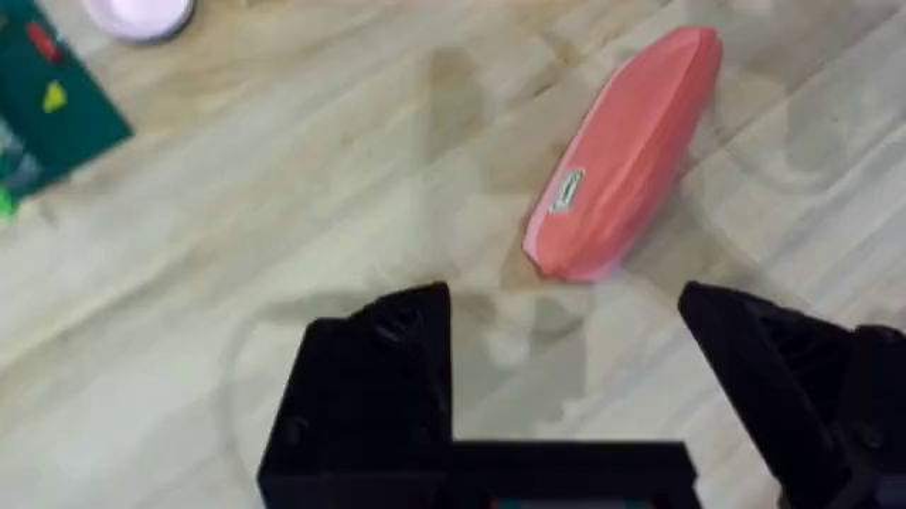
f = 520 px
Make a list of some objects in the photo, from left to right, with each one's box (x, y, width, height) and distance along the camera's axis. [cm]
- dark green board: [0, 0, 132, 209]; 39.8 cm
- red block: [25, 21, 36, 41]; 40.2 cm
- yellow block: [42, 81, 25, 32]; 39.7 cm

